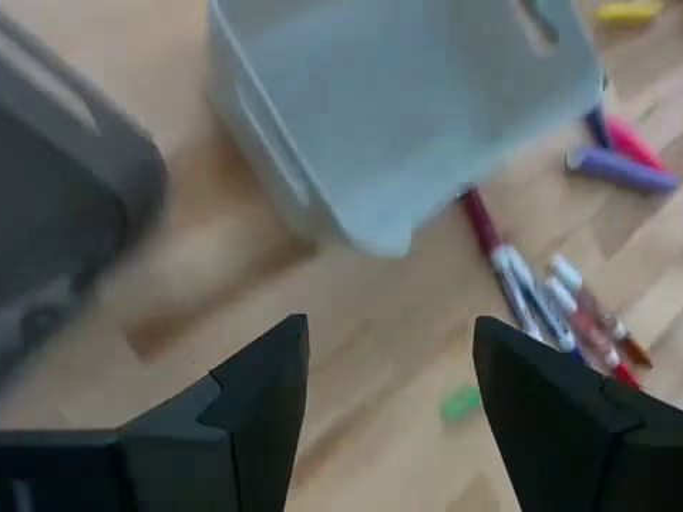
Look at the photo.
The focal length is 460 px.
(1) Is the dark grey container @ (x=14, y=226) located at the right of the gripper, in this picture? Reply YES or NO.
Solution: NO
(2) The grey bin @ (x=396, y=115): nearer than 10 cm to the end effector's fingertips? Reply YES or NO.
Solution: NO
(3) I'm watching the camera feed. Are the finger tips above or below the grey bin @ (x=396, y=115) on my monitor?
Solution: below
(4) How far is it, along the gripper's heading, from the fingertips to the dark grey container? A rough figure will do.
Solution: 10 cm
